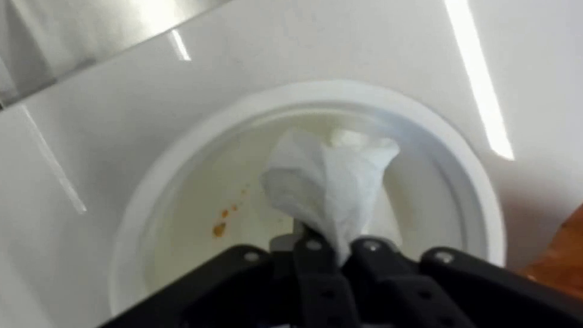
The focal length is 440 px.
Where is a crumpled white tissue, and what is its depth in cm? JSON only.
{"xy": [327, 178], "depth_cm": 14.1}
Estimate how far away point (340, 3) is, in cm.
20.3
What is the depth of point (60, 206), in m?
0.206
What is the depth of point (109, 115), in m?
0.200
